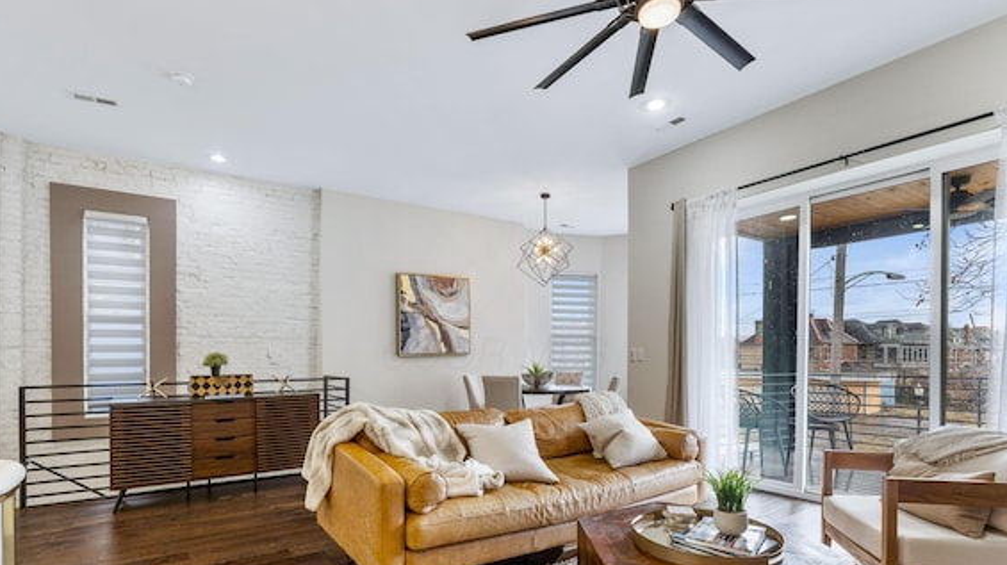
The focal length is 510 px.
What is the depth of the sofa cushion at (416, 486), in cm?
236.5
